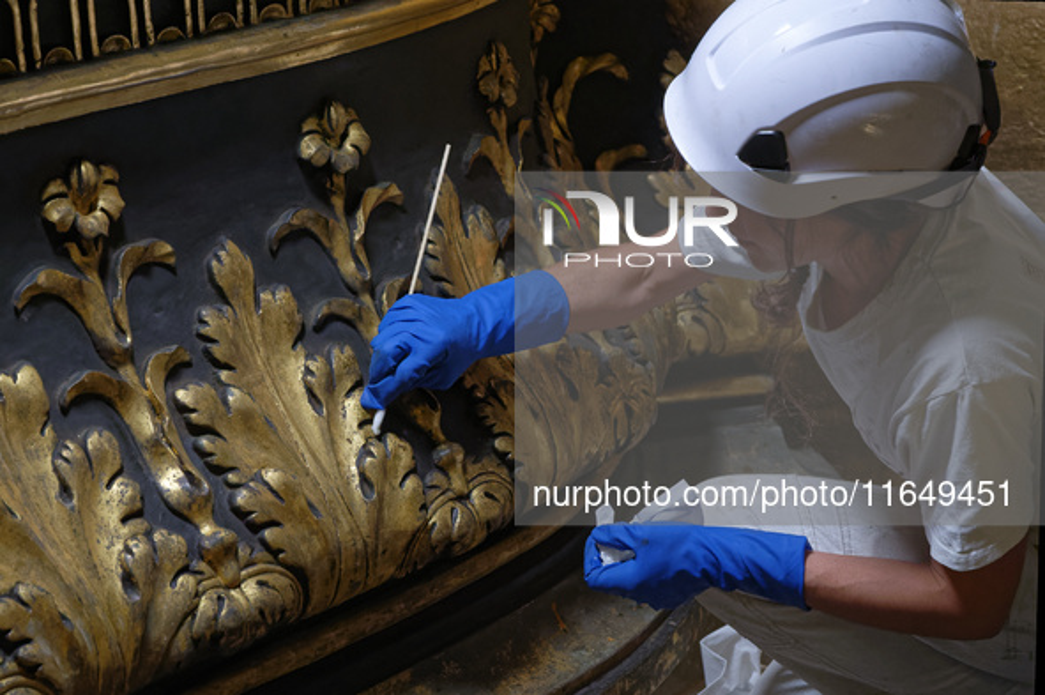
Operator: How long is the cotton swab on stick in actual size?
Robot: Around 0.28 meters long.
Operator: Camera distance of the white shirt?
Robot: 1.71 meters.
